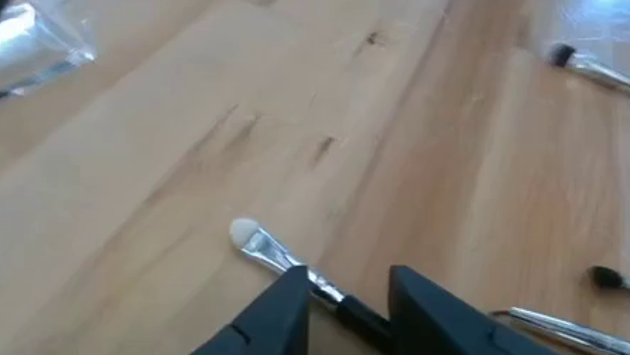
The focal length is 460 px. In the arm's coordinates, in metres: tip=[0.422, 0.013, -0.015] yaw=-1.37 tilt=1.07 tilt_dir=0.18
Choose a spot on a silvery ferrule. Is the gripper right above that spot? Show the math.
Silvery ferrule: at (325, 287)
Where the gripper would land: (351, 291)
Offset right in the image ≈ -0.006 m
Offset up in the image ≈ 0.000 m
Image right, in the arm's axes = (cos(yaw), sin(yaw)) = (cos(-1.37), sin(-1.37)) = (0.199, -0.980)
Image up, in the arm's axes = (-sin(yaw), cos(yaw)) = (0.980, 0.199)
Move = offset right × image right + offset up × image up = -0.006 × (0.199, -0.980) + 0.000 × (0.980, 0.199) = (-0.001, 0.006) m
New position = tip + move = (0.422, 0.013) + (-0.001, 0.006) = (0.421, 0.019) m
Length of the move = √((-0.001)² + 0.006²) = 0.006 m
Lined up (within 0.02 m)? 0.006 < 0.02, so yes
